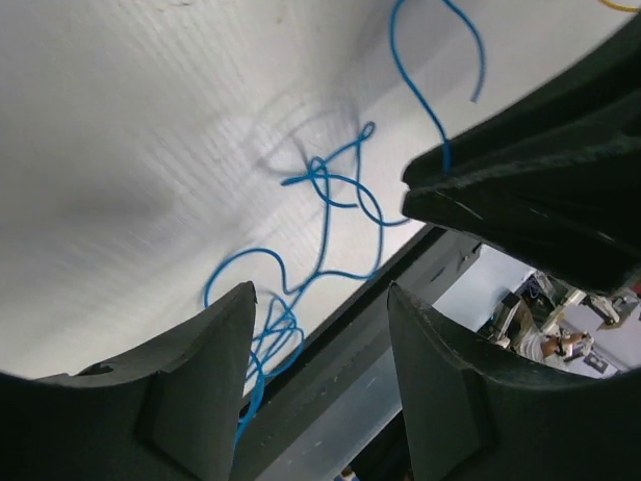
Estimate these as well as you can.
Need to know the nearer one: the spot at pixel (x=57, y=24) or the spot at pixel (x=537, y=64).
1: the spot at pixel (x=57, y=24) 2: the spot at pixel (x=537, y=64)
1

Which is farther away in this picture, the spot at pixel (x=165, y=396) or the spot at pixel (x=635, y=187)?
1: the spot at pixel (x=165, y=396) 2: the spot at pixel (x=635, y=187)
2

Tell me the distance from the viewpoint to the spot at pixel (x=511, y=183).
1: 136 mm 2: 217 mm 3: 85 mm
1

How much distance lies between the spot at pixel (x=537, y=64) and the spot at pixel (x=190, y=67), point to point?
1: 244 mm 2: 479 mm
1

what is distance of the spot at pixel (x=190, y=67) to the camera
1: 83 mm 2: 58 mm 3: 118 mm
3

